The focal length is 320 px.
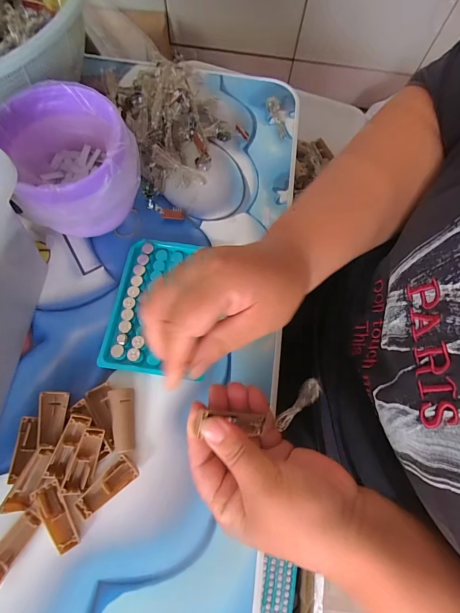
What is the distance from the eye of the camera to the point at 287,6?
1.03m

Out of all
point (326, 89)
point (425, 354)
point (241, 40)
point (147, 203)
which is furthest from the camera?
point (326, 89)

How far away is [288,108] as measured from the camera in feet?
1.34

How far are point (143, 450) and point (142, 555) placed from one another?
2.91 inches

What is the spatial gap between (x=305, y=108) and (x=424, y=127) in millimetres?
462

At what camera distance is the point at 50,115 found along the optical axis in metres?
0.29

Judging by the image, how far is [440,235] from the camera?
194 mm

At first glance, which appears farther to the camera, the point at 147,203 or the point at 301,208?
the point at 147,203

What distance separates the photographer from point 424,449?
18.1cm

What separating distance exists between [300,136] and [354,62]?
611 millimetres

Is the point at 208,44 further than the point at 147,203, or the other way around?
the point at 208,44

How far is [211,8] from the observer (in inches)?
39.00

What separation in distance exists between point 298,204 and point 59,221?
7.88 inches

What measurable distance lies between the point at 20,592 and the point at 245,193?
0.39 meters

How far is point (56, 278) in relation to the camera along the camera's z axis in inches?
12.35

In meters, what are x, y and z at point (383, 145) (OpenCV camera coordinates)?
(0.120, -0.125, 0.257)

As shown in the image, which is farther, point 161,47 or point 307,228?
point 161,47

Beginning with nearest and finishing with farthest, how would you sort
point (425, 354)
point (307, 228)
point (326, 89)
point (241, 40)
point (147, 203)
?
1. point (425, 354)
2. point (307, 228)
3. point (147, 203)
4. point (241, 40)
5. point (326, 89)

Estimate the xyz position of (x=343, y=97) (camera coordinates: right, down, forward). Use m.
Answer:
(0.391, -0.716, 1.143)

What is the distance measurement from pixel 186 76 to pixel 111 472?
405 mm

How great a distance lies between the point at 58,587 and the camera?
0.22 m

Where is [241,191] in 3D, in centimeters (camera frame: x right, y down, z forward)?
(1.3, -12.6, 35.8)

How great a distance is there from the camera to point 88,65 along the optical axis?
412 mm
